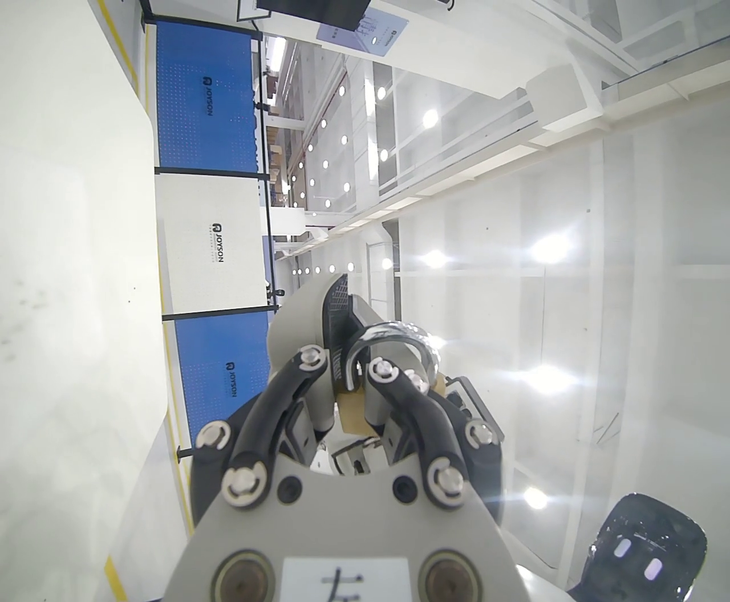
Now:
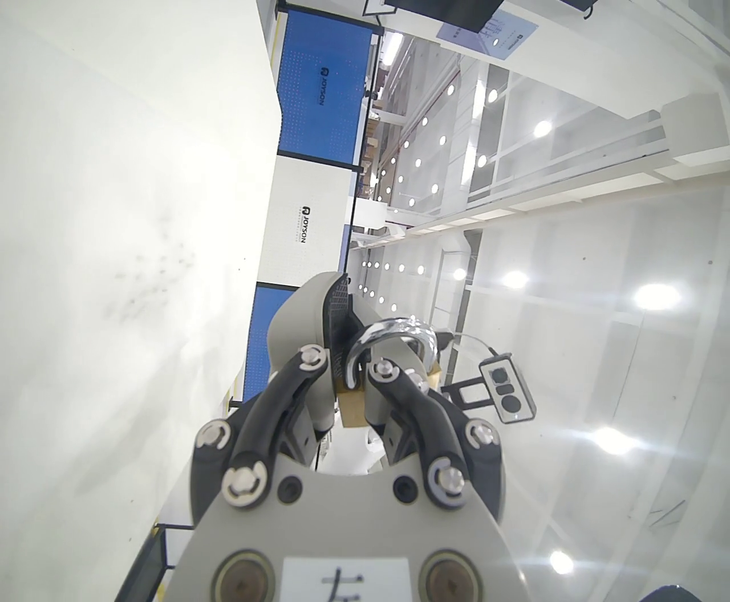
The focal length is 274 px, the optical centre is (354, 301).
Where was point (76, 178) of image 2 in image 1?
out of view
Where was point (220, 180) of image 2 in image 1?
[69, 199]
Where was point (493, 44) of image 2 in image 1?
[371, 42]
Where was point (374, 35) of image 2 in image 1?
[253, 41]
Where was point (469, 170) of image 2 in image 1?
[374, 165]
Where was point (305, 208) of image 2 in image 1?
[216, 226]
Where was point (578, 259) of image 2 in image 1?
[483, 230]
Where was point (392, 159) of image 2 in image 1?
[300, 164]
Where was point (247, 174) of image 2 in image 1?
[112, 190]
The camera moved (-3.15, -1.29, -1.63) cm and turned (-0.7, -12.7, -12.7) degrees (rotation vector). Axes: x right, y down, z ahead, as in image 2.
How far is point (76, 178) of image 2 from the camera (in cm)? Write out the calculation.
Match in image 1: out of view, so can't triangulate
Depth by eye ≈ 11.8 cm
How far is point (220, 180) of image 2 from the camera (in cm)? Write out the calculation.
Match in image 1: (69, 199)
Lens distortion: too large to triangulate
Depth by eye ≈ 30.0 cm
